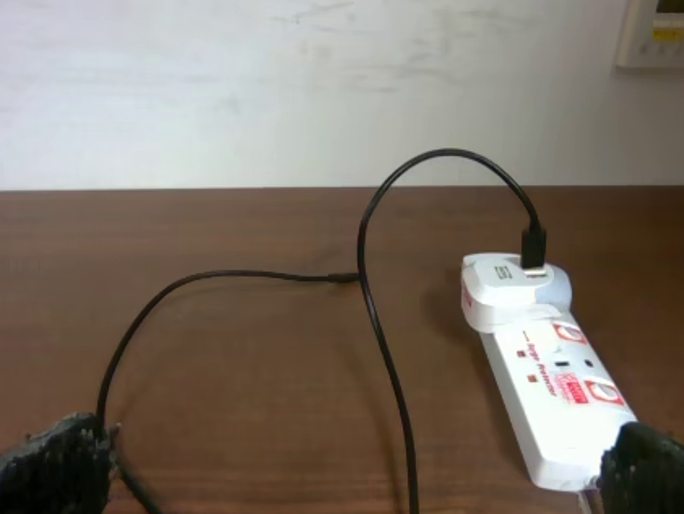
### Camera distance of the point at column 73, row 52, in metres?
approximately 0.542 metres

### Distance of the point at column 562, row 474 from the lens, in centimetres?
approximately 26.4 centimetres

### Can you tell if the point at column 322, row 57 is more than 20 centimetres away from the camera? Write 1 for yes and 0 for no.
1

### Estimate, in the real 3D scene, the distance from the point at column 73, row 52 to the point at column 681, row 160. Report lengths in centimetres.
approximately 69.5 centimetres

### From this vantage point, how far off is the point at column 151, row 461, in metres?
approximately 0.295 metres

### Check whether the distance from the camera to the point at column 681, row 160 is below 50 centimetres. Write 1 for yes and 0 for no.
0

